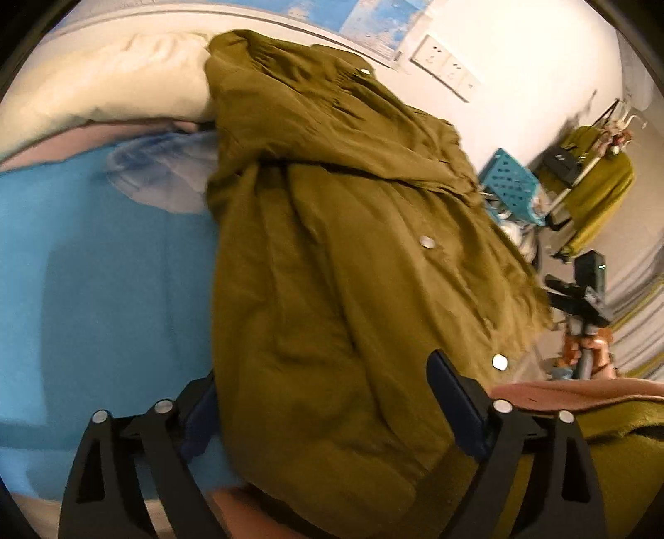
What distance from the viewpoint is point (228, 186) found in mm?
166

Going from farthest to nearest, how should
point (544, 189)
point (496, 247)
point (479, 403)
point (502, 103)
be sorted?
point (544, 189) > point (502, 103) > point (496, 247) > point (479, 403)

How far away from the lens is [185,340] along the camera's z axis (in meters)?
0.112

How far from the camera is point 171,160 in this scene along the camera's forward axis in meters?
0.160

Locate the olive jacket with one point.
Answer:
[332,270]

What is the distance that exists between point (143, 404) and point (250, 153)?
17.2cm

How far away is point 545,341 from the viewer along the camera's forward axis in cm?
116.2

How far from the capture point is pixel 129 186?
131 mm

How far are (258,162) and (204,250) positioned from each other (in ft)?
0.264

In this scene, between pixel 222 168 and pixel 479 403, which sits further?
pixel 222 168

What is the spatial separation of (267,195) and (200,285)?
0.250 feet

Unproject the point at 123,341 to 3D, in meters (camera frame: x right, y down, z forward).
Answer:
(-0.107, 0.029, 0.095)

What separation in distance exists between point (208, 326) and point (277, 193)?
0.101 m

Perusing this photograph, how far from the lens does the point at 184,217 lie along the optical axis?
0.472 feet

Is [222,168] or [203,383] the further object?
[222,168]

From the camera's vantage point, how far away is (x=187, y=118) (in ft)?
0.614

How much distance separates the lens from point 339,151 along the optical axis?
0.618 feet

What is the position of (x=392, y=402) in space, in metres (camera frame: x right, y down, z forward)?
(0.030, 0.059, 0.117)
